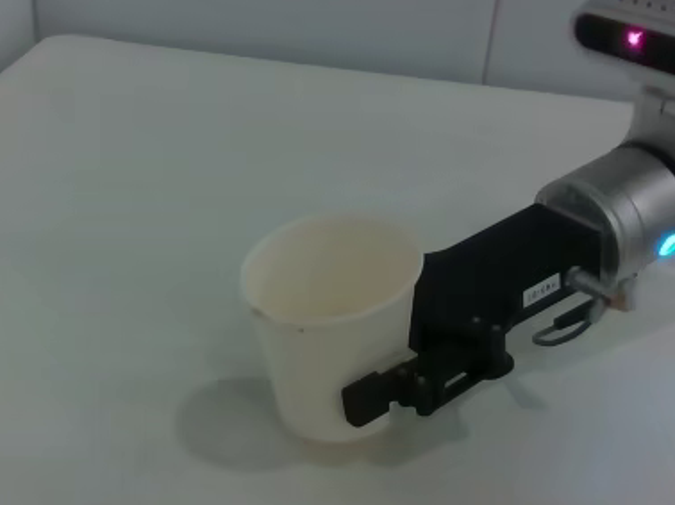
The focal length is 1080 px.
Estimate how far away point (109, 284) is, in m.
0.61
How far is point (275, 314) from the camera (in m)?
0.45
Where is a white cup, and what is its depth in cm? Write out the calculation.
Location: (329, 279)
Edges: (332, 216), (332, 441)
Apparent size = 441 - 216 = 225 px
Physical size ≈ 9.8 cm
Depth = focal length · physical size / apparent size = 1080 · 9.8 / 225 = 47.0 cm
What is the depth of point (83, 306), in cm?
58.6
